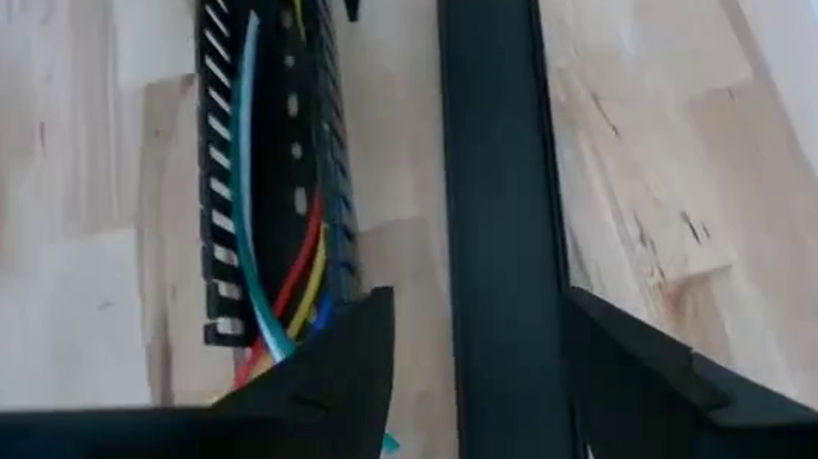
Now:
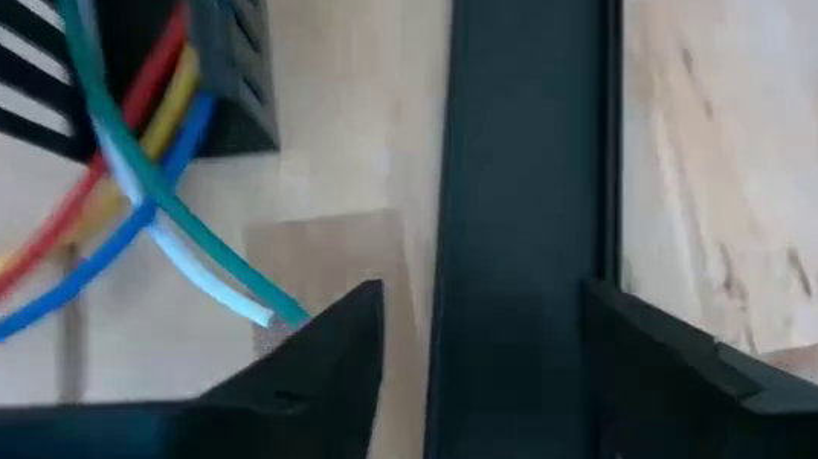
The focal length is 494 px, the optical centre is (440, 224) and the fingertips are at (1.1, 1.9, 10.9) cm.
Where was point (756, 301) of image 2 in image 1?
[662, 246]
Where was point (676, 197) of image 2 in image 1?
[601, 189]
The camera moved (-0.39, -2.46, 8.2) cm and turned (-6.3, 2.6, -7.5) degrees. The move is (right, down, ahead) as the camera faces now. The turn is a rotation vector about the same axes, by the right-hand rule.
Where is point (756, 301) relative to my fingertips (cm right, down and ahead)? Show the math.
Match in image 1: (662, 246)
Lens distortion: small
Without the rotation = (662, 246) rotated by (6.3, -2.6, 7.5) degrees = (634, 219)
Parallax in x = 634 - 756 = -122 px
Pixels from centre = 634 - 440 = 194 px
Depth = (focal length × move right - pixels from centre × move ahead) / parallax = (494 × (-0.39) - 194 × 8.2) / (-122) = (-192.66 - 1590.8) / (-122) = -1783.46 / (-122) = 14.6 cm
Right of the camera ≈ 9.5 cm
Down from the camera ≈ 2.3 cm
From the fingertips = (right, down, depth) - fingertips = (9.5, 2.3, 14.6) - (1.1, 1.9, 10.9) = (8.4, 0.4, 3.7) cm
Between the fingers? no
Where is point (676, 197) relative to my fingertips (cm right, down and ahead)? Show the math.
Match in image 1: (601, 189)
Lens distortion: small
Without the rotation = (601, 189) rotated by (6.3, -2.6, 7.5) degrees = (585, 155)
Parallax in x = 585 - 676 = -91 px
Pixels from centre = 585 - 440 = 145 px
Depth = (focal length × move right - pixels from centre × move ahead) / parallax = (494 × (-0.39) - 145 × 8.2) / (-91) = (-192.66 - 1189) / (-91) = -1381.66 / (-91) = 15.2 cm
Right of the camera = (x - centre x) × depth / focal length = (676 - 440) × 15.2 / 494 = 7.3 cm
Down from the camera = (y - centre y) × depth / focal length = (197 - 224) × 15.2 / 494 = -0.8 cm
From the fingertips = (right, down, depth) - fingertips = (7.3, -0.8, 15.2) - (1.1, 1.9, 10.9) = (6.2, -2.7, 4.3) cm
Between the fingers? no
